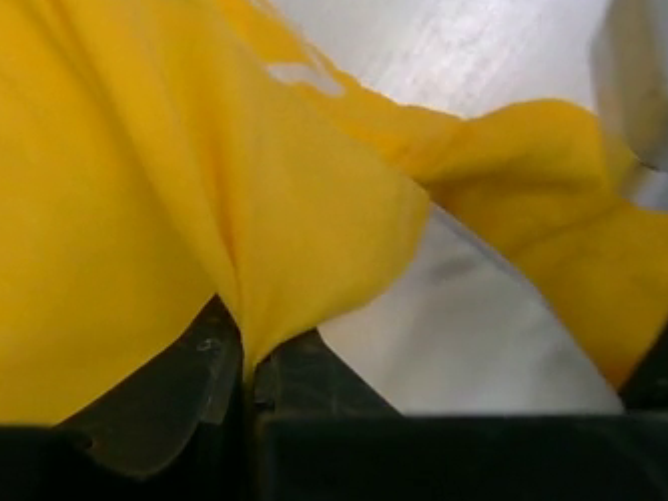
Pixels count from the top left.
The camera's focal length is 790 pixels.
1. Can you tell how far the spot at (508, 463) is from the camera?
~3 cm
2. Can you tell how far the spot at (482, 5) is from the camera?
~30 cm
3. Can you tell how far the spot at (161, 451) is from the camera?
~7 cm
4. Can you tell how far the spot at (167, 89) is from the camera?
~18 cm
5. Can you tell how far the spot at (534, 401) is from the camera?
~21 cm
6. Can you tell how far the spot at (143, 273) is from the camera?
~20 cm
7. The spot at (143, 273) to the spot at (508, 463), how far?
~18 cm
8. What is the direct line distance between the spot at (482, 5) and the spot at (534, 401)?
~16 cm
